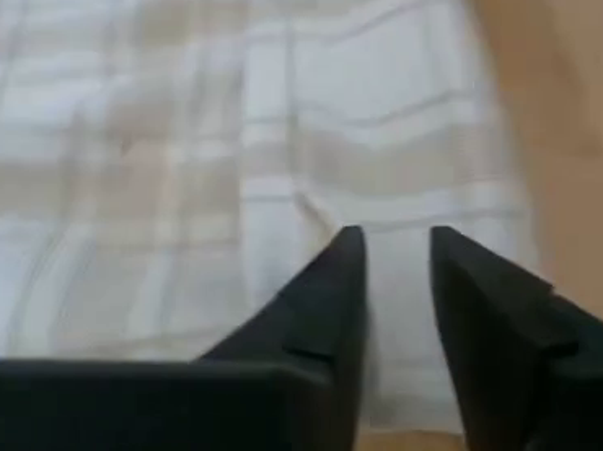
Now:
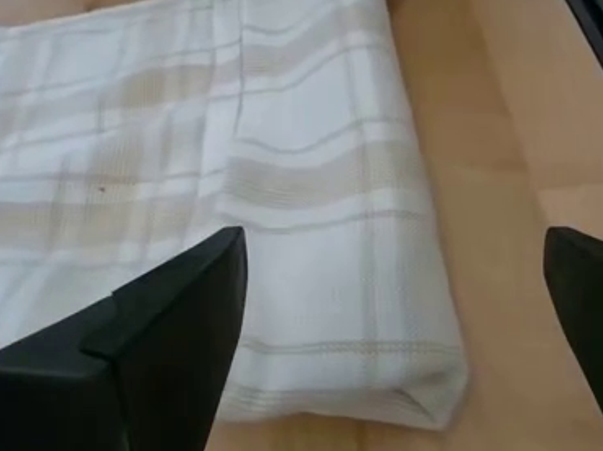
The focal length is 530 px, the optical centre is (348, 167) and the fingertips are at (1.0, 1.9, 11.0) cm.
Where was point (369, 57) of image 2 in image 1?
[450, 15]
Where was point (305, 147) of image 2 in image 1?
[377, 118]
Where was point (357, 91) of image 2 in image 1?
[440, 58]
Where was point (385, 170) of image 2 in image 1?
[482, 159]
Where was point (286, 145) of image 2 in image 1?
[352, 113]
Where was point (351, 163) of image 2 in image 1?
[440, 147]
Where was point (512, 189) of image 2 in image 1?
[594, 180]
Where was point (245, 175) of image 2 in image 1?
[309, 147]
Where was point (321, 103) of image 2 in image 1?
[394, 64]
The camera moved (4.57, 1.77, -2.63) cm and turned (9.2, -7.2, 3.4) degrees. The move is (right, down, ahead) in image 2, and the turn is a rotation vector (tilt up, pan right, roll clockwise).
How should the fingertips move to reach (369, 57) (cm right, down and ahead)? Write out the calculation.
In image 1: (450, 15)
Lens distortion: small
With the camera's turn undone = (450, 15) rotated by (-9.2, 7.2, -3.4) degrees = (510, 93)
Parallax in x = 510 - 369 = 141 px
Pixels from centre = 510 - 348 = 162 px
Depth = (focal length * move right - pixels from centre * move ahead) / parallax = (530 * 4.57 - 162 * (-2.63)) / 141 = (2422.1 - (-426.06)) / 141 = 2848.16 / 141 = 20.2 cm
Right of the camera = (x - centre x) * depth / focal length = (369 - 348) * 20.2 / 530 = 0.8 cm
Down from the camera = (y - centre y) * depth / focal length = (57 - 167) * 20.2 / 530 = -4.2 cm
From the fingertips = (right, down, depth) - fingertips = (0.8, -4.2, 20.2) - (1.0, 1.9, 11.0) = (-0.2, -6.1, 9.2) cm
Between the fingers? no
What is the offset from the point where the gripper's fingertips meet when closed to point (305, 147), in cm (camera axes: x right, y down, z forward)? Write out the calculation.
In image 1: (377, 118)
Lens distortion: small
With the camera's turn undone = (377, 118) rotated by (-9.2, 7.2, -3.4) degrees = (444, 200)
Parallax in x = 444 - 305 = 139 px
Pixels from centre = 444 - 348 = 96 px
Depth = (focal length * move right - pixels from centre * move ahead) / parallax = (530 * 4.57 - 96 * (-2.63)) / 139 = (2422.1 - (-252.48)) / 139 = 2674.58 / 139 = 19.2 cm
Right of the camera = (x - centre x) * depth / focal length = (305 - 348) * 19.2 / 530 = -1.6 cm
Down from the camera = (y - centre y) * depth / focal length = (147 - 167) * 19.2 / 530 = -0.7 cm
From the fingertips = (right, down, depth) - fingertips = (-1.6, -0.7, 19.2) - (1.0, 1.9, 11.0) = (-2.6, -2.6, 8.2) cm
Between the fingers? no
